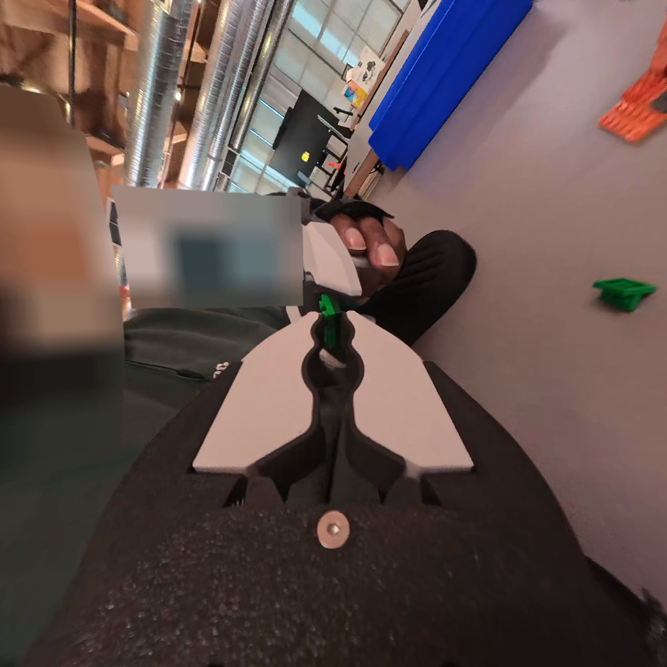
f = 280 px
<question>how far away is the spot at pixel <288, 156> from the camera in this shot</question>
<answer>4998 mm, roughly.</answer>
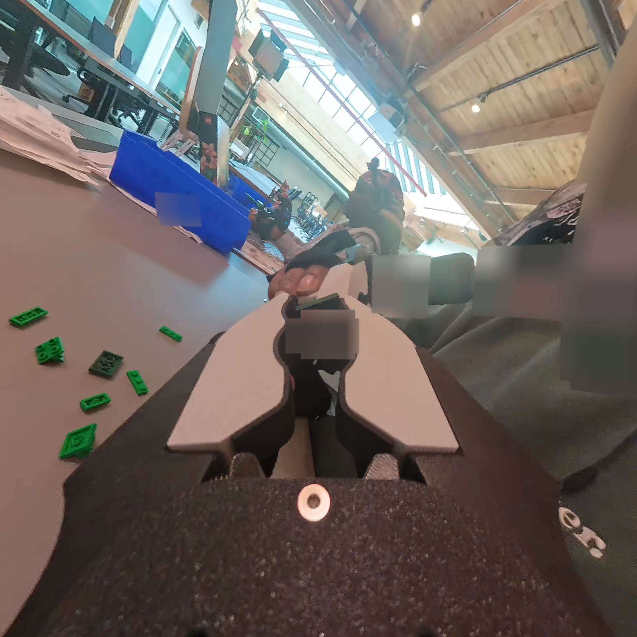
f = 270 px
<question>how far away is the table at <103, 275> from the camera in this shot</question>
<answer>306 mm, roughly.</answer>
